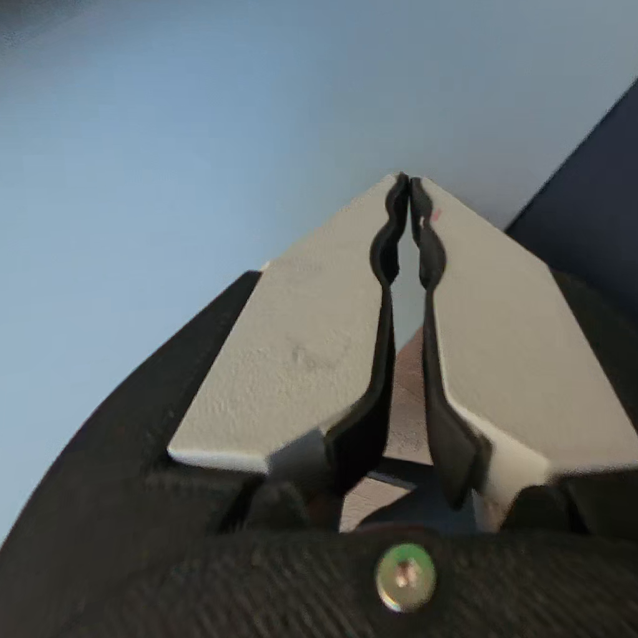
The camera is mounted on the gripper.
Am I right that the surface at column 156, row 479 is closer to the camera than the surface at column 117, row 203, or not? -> yes
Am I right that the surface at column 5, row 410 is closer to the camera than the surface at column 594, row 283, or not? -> no
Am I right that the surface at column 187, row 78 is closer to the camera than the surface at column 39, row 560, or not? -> no
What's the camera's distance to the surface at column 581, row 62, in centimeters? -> 14.9
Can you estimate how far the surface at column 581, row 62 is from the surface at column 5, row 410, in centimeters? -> 23.2
